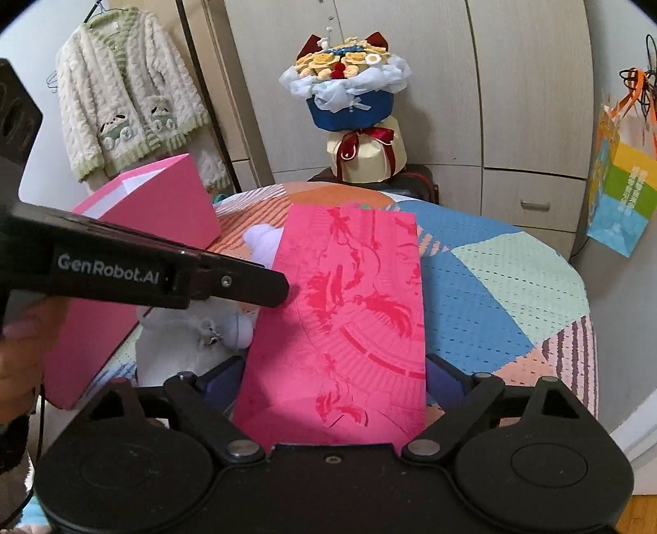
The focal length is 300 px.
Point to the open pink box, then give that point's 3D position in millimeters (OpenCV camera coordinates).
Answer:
(164, 206), at (-177, -89, 279)

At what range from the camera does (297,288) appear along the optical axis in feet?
0.50

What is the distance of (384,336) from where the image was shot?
0.455 feet

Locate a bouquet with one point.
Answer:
[349,82]

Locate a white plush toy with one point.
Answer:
[193, 337]

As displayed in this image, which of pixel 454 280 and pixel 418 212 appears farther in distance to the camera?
pixel 418 212

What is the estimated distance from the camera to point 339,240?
171 mm

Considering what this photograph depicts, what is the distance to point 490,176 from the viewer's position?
77.4 cm

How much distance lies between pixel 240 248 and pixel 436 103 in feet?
2.31

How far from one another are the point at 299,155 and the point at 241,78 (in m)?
0.47

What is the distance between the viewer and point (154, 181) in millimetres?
261

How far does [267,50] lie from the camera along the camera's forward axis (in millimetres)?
716

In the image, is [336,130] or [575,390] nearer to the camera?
[575,390]

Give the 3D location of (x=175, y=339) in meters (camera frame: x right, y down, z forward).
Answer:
(-0.080, 0.025, 0.141)

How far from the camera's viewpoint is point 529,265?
241 millimetres

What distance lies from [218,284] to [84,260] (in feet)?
0.17

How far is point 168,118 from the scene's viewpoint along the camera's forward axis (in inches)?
35.26

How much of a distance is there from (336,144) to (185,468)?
0.74 meters

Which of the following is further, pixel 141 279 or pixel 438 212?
pixel 438 212

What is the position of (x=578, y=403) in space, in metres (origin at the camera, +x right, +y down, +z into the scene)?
(0.071, 0.033, 0.063)
